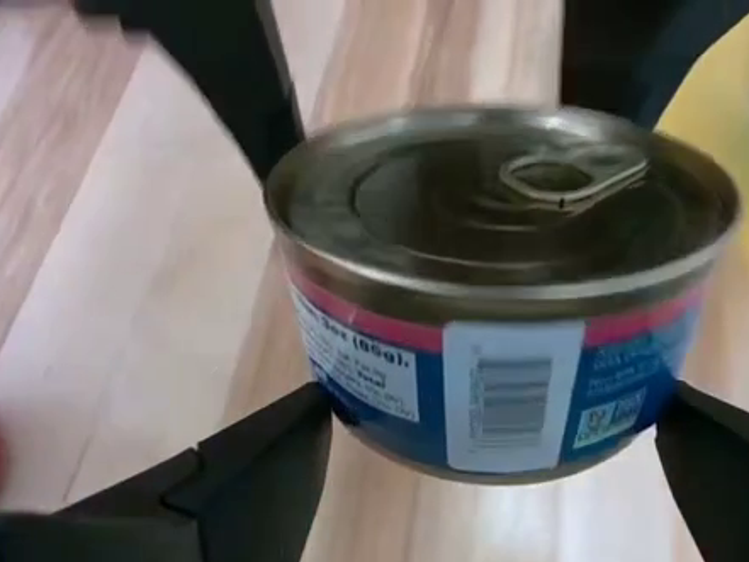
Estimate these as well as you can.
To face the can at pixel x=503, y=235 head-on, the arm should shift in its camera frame up.
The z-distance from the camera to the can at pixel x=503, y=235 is 86 mm.
